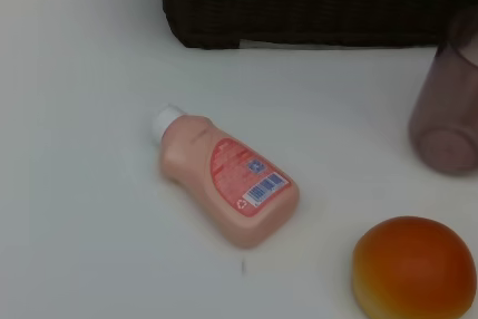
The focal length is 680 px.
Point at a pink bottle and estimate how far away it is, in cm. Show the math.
Location: (251, 197)
Endpoints: (193, 197), (245, 145)
Span in the image = √((245 − 193)² + (197 − 145)²) = 74 px
Actual span ≈ 4.8 cm
Depth = focal length × actual span ÷ span in the image = 680 × 4.8 ÷ 74 = 44.1 cm
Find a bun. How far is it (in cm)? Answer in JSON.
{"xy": [413, 266], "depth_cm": 36.5}
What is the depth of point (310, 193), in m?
0.448
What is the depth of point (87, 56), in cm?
52.7
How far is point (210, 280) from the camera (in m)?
0.409
